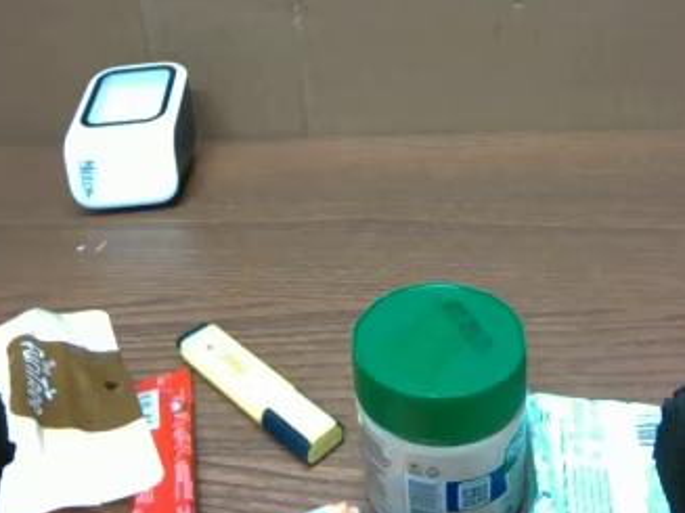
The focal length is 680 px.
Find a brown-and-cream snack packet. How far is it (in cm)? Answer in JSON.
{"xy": [51, 361], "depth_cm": 35.3}
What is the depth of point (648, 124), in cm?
58.9
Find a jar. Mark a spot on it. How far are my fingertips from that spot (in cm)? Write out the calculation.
Where the fingertips would meet: at (333, 418), depth ≈ 9.5 cm
Jar: at (440, 340), depth ≈ 25.1 cm
Forward = object depth - fingertip depth = 25.1 - 9.5 = 15.6 cm
Right of the fingertips ≈ 3.9 cm
Down from the fingertips ≈ 2.8 cm
Distance = √(forward² + right² + down²) = √(15.6² + 3.9² + 2.8²) = 16.3 cm
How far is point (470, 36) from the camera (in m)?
0.59
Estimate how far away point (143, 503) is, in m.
0.29
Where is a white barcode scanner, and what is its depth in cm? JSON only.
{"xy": [128, 141], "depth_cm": 53.1}
